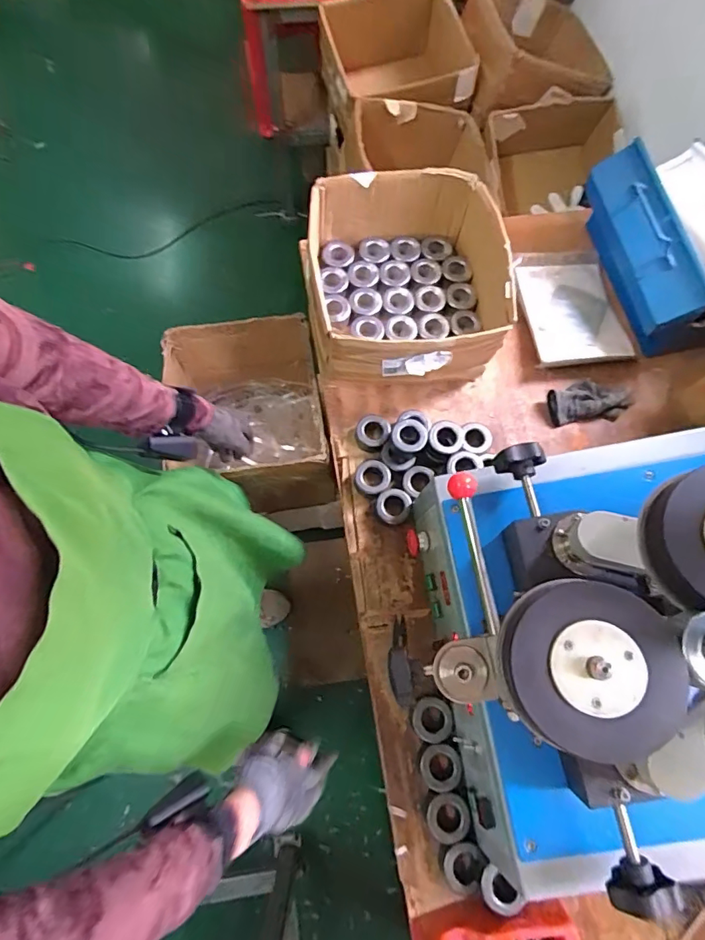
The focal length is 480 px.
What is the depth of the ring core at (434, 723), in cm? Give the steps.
Opposite edges: (431, 696), (431, 744)
True size ≈ 7.3 cm
Size in the image = 744 − 696 = 48 px
Distance = focal length × true size ÷ size in the image = 480 × 7.3 ÷ 48 = 73.0 cm
